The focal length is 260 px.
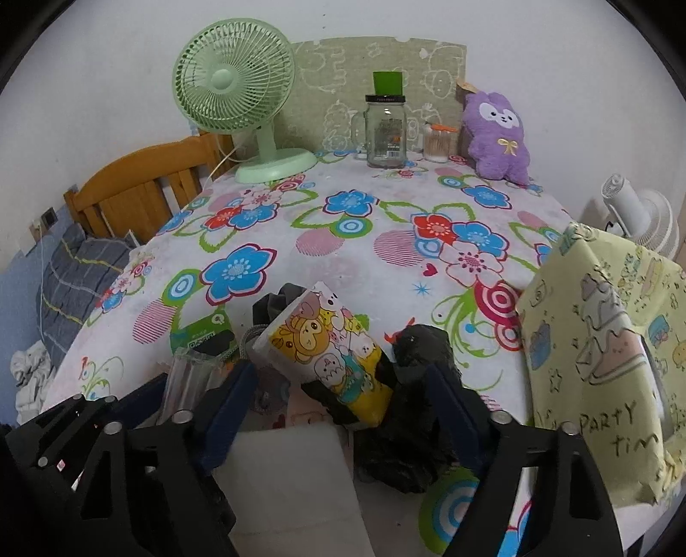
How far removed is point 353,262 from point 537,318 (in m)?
0.174

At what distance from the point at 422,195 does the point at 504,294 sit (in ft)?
0.687

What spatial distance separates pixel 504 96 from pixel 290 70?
1.516ft

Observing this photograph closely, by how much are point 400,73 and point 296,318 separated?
45.5 centimetres

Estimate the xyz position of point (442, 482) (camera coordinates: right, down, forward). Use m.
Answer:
(0.059, 0.108, 0.115)

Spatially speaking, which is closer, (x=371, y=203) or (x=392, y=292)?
(x=392, y=292)

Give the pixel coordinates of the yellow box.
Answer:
[600, 356]

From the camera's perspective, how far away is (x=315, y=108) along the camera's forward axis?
1.620ft

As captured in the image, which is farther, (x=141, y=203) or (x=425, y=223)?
(x=141, y=203)

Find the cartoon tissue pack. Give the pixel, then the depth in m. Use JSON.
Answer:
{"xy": [330, 351], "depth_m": 0.124}

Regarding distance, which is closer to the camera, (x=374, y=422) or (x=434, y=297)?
(x=374, y=422)

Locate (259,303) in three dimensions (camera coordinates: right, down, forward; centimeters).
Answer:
(-5.9, 0.7, 18.4)

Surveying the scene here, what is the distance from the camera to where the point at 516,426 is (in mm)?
63

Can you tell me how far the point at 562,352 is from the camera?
10.8 cm

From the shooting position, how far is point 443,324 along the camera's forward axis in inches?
7.72

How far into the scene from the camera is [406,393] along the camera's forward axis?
0.128m

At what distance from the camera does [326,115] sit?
50.5 centimetres

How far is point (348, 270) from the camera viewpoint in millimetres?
249

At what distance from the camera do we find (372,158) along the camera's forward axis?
1.444 feet

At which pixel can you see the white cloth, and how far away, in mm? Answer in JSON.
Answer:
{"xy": [292, 484], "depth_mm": 99}
